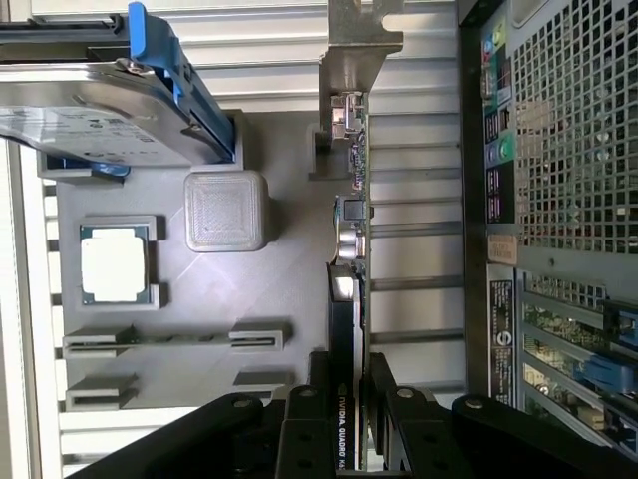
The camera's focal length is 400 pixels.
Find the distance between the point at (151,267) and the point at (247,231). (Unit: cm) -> 16.4 centimeters
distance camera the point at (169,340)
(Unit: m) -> 0.275 meters
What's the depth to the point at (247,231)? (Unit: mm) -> 141 millimeters
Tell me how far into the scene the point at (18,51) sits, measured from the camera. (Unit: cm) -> 12.6 centimeters
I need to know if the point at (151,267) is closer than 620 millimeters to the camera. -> yep
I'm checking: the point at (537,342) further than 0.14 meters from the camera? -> yep
